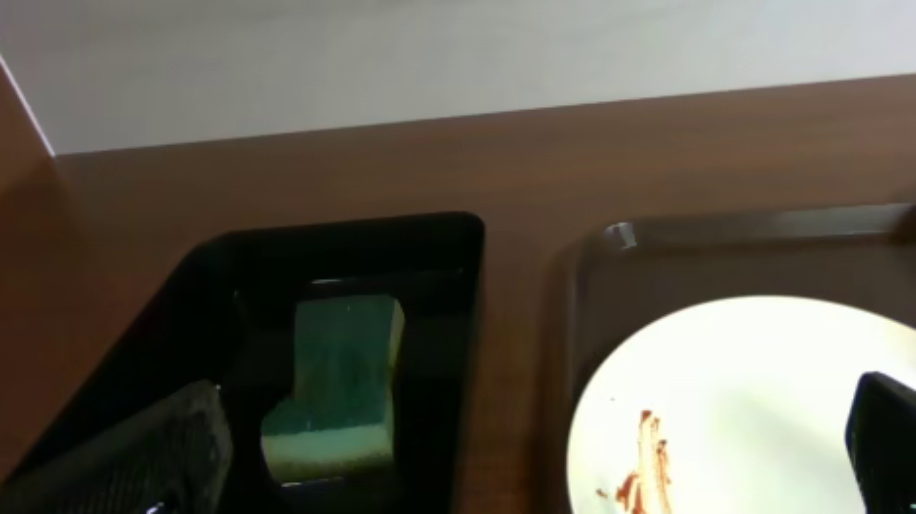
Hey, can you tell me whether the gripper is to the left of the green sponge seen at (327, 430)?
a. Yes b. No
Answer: b
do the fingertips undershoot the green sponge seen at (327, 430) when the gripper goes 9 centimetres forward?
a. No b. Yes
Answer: b
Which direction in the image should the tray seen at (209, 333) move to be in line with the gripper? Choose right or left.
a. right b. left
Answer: a
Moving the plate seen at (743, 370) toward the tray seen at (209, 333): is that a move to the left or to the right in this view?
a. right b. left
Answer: b
